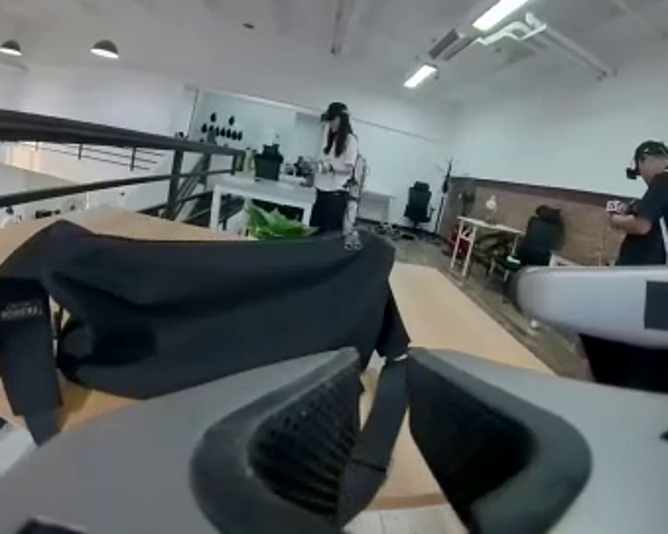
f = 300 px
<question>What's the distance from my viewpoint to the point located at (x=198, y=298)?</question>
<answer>In this image, the depth of the point located at (x=198, y=298) is roughly 0.32 m.</answer>
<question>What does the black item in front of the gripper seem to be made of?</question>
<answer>It seems to be made of fabric.</answer>
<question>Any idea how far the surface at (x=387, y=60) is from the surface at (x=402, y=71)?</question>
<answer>The vector from the surface at (x=387, y=60) to the surface at (x=402, y=71) has a length of 0.50 m.</answer>
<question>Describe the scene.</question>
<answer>A gripper is held over a light wooden surface with a black fabric item on it, in a bright room with white walls. Two people wearing caps stand in the background, one on the right and one near a white table. There are also office chairs, desks and a dark railing.</answer>
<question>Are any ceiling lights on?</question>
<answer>Yes, there are lit ceiling lights at the top of the view.</answer>
